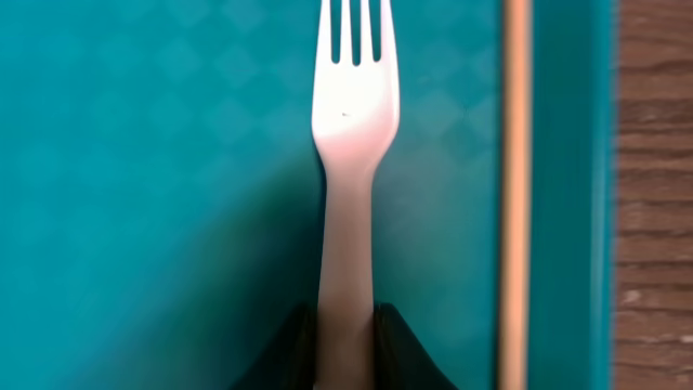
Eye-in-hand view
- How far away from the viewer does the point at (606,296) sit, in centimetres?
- 9.2 centimetres
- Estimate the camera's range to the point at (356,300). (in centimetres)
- 9.2 centimetres
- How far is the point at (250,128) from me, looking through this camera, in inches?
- 4.2 inches
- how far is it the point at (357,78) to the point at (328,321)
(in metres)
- 0.069 metres
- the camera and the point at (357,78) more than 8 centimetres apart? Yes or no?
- Yes
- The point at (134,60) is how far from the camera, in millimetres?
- 109 millimetres
